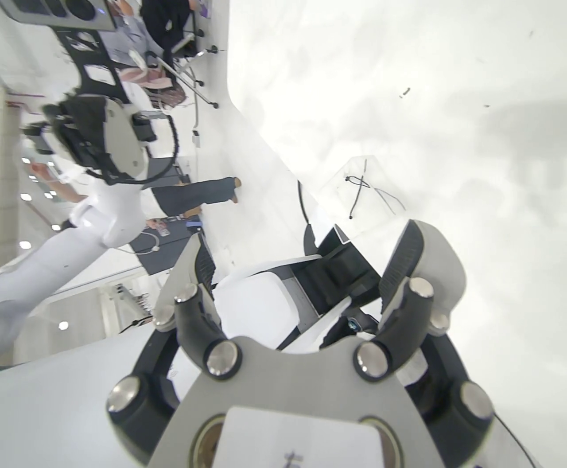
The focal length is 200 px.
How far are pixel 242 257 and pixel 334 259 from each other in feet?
8.234

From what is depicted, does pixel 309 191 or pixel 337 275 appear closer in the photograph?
pixel 309 191

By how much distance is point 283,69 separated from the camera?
0.357 m

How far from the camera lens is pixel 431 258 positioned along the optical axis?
74 millimetres

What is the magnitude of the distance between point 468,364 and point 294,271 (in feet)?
1.894

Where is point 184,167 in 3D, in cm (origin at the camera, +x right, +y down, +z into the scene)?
(-249.4, -111.1, 423.1)

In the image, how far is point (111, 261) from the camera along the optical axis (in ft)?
13.821

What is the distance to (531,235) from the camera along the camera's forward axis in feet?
0.564

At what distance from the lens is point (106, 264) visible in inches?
164.77

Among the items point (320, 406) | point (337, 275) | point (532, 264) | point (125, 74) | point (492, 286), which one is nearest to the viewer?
point (320, 406)

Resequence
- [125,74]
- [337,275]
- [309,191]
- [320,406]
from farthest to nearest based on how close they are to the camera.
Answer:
[125,74], [337,275], [309,191], [320,406]

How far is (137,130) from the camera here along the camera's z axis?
0.602 ft

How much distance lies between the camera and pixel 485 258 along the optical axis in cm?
20.1

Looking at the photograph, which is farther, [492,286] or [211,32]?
[211,32]

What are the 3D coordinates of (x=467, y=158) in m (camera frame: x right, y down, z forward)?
(0.162, -0.058, 0.191)

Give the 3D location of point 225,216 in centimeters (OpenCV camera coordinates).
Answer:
(-122.9, -4.8, 324.1)

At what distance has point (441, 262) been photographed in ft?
0.242

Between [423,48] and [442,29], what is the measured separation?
0.017m

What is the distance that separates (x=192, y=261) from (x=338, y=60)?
313mm

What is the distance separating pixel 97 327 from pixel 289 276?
19.689 ft

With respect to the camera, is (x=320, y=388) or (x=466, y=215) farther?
(x=466, y=215)

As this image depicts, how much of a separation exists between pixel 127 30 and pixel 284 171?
1.576 meters

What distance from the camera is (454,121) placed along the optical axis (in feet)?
0.631
